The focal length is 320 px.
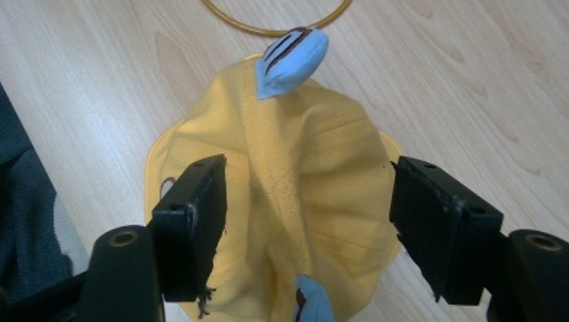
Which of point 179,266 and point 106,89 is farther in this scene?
point 106,89

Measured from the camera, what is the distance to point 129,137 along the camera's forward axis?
249 mm

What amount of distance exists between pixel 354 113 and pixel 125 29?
21.6 centimetres

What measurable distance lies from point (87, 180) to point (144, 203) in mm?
48

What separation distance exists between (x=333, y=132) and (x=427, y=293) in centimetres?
18.2

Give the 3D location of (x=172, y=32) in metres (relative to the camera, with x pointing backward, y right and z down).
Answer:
(-0.266, -0.095, -0.109)

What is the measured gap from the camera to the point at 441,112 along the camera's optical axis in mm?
278

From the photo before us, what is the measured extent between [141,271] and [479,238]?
7.0cm

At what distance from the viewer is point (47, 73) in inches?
9.87

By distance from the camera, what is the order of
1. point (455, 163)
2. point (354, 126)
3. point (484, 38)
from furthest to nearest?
point (484, 38) → point (455, 163) → point (354, 126)

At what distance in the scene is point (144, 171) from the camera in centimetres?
24.6

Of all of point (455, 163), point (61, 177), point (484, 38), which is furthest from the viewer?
point (484, 38)

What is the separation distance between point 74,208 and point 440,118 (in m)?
0.31

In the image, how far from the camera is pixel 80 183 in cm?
24.0

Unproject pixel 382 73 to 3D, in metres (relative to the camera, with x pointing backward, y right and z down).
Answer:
(-0.278, 0.085, -0.077)

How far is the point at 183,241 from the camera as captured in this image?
0.07 m

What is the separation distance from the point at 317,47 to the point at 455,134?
0.652ft

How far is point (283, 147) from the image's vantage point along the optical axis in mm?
116

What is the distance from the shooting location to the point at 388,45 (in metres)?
0.28

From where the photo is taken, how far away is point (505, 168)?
0.902ft

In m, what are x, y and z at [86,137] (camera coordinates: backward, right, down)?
(-0.246, -0.157, -0.019)

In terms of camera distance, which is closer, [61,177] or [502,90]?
[61,177]

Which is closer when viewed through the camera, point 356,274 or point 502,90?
point 356,274
